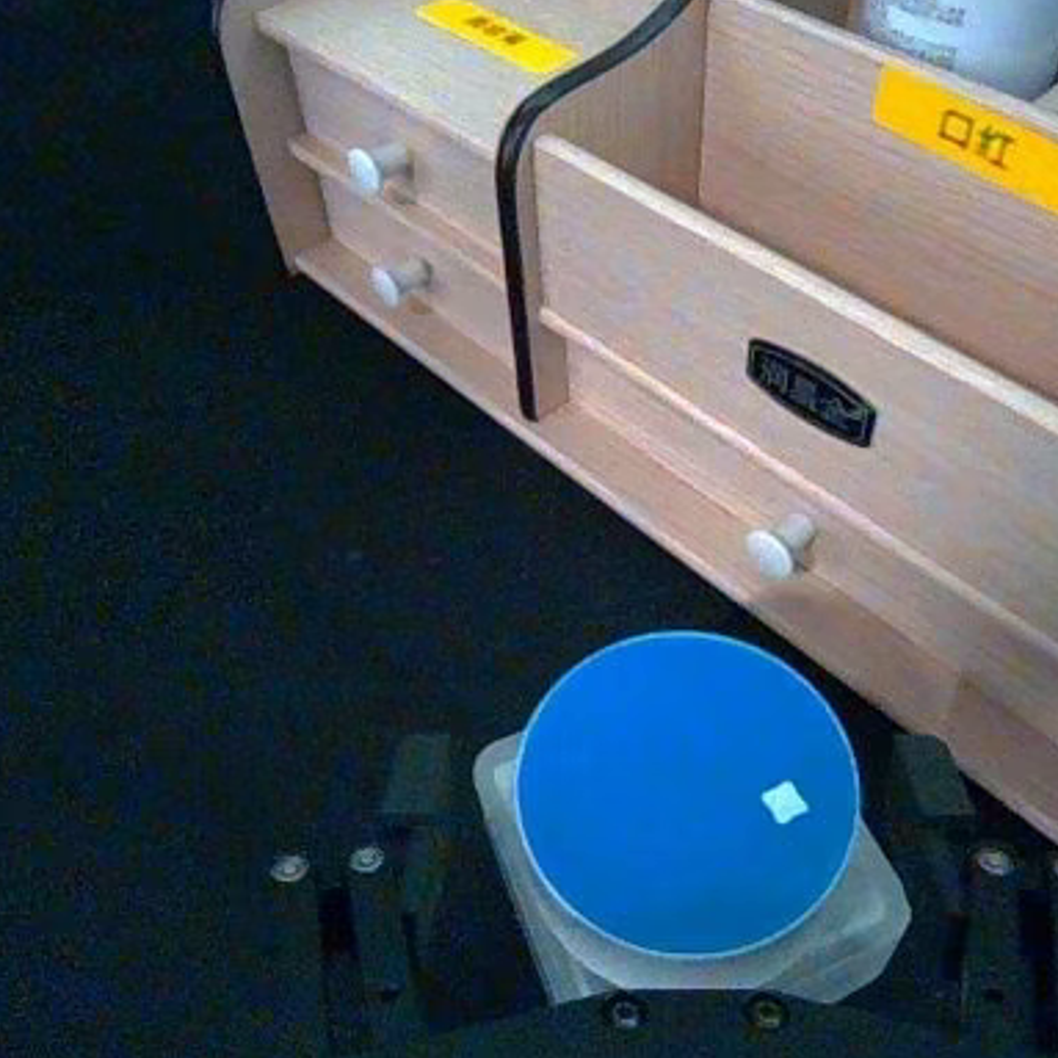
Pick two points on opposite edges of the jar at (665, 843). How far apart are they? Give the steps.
Physical size ≈ 6.2 cm
Edges: (511, 900), (859, 773)
Size in pixels = √((859 − 511)² + (900 − 773)²) = 370 px
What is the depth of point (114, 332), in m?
0.328
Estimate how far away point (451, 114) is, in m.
0.253
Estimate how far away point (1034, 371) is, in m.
0.240
